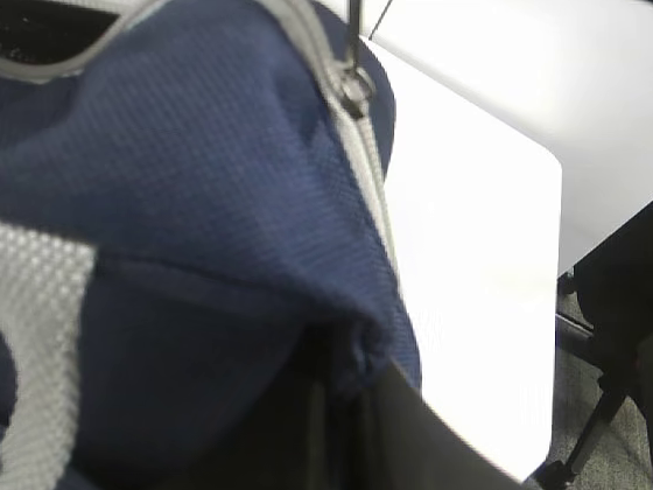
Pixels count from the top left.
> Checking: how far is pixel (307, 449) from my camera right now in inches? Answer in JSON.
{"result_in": 2.9}
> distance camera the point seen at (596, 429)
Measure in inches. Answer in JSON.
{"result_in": 51.8}
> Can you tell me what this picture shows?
A close-up of a dark blue fabric bag with a light grey zipper and strap on a white table, with part of a black chair or stand base on a grey floor at the right.
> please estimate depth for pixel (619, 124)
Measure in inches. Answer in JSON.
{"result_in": 25.6}
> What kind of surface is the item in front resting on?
A white tabletop
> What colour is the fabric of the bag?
The bag's fabric is dark navy blue.
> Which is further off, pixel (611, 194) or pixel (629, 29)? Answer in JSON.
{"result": "pixel (611, 194)"}
